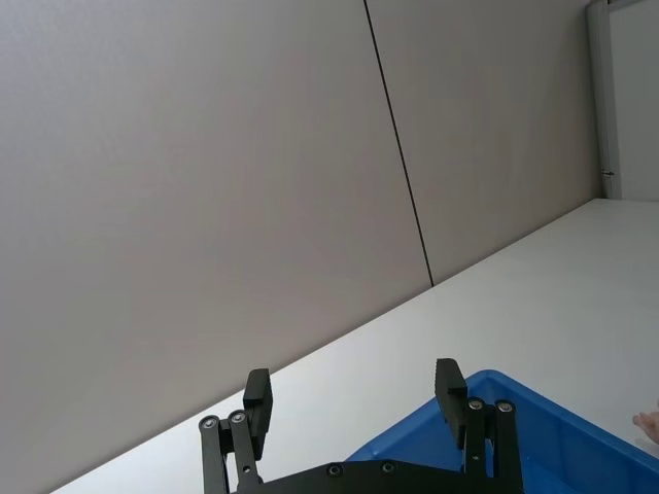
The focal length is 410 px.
Give me the range from the camera to point x=270, y=234.
51.8 centimetres

Say the depth of point x=21, y=384.
41.7 centimetres

Point x=164, y=92 or point x=315, y=284: which one is farther away from the camera?
point x=315, y=284

Is distance camera to point x=583, y=64 smaller than 44 centimetres?
no

